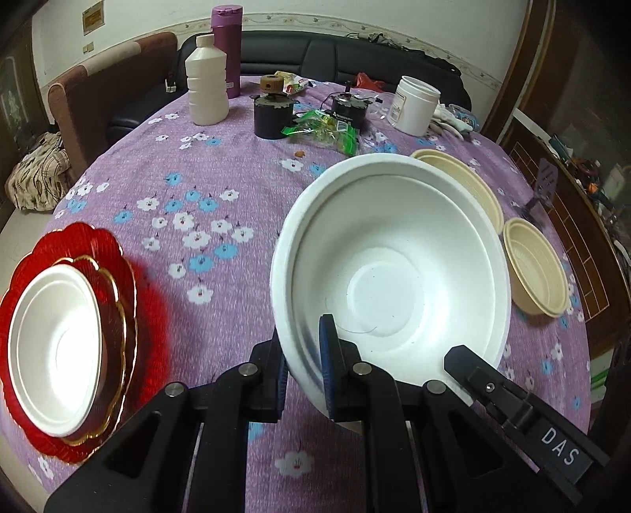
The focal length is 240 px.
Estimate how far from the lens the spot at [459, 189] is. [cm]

12.9 centimeters.

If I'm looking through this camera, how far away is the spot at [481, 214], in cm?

12.6 centimeters.

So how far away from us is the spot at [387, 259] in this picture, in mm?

161 millimeters.

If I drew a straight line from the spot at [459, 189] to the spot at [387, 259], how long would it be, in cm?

7.0 centimeters.

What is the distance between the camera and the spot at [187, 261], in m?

0.200 meters.

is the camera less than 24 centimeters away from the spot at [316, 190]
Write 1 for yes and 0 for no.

1

